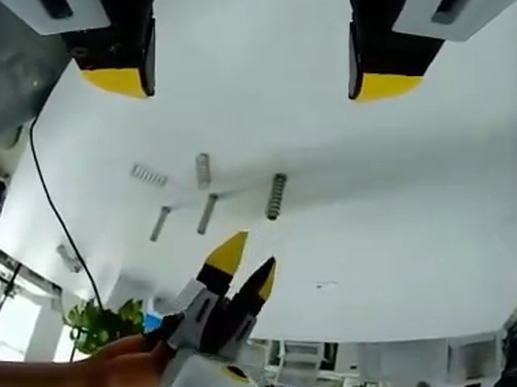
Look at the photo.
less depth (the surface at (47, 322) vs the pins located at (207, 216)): pins located at (207, 216)
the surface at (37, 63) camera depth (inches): 9.6
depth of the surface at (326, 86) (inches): 9.2
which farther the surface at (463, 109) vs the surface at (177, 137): surface at (177, 137)
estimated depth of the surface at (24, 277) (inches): 93.0
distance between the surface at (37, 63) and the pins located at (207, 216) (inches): 12.1
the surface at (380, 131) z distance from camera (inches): 10.1
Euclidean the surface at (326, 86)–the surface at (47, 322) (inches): 237.0
